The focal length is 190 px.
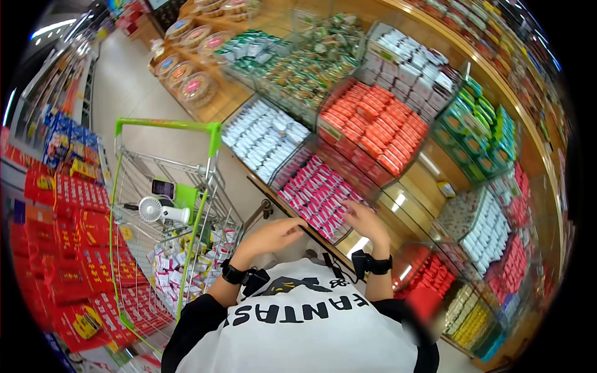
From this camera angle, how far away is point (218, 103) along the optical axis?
38.63 inches

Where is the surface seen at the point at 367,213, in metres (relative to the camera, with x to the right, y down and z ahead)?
(0.171, 0.080, 0.389)

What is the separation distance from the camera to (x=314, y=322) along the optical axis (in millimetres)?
197

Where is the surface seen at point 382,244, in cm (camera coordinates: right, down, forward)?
(19.7, 14.1, 35.2)

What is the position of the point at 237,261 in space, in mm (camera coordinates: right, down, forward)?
(-100, 163, 337)

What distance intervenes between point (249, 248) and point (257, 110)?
1.807ft

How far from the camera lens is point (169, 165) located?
0.571 meters

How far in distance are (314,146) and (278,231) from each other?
18.98 inches

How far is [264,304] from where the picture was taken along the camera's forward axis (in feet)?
0.754

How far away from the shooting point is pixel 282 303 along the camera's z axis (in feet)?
0.779

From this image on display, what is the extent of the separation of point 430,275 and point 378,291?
398 mm

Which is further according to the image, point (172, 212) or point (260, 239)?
point (172, 212)

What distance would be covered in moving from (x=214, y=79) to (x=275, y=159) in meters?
0.692

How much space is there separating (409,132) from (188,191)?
2.592ft

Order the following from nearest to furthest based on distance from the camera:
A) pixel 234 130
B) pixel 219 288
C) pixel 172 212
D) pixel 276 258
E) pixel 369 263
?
1. pixel 219 288
2. pixel 369 263
3. pixel 172 212
4. pixel 234 130
5. pixel 276 258

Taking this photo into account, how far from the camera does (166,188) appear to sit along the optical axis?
2.193 feet

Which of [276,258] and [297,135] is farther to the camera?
[276,258]

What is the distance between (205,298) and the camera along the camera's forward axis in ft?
0.987

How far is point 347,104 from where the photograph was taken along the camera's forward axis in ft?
1.798

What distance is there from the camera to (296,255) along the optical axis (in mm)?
1263

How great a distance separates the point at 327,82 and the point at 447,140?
0.438 metres

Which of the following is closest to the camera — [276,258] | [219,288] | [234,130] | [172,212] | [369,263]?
[219,288]

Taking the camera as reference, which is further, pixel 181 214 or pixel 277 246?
pixel 181 214
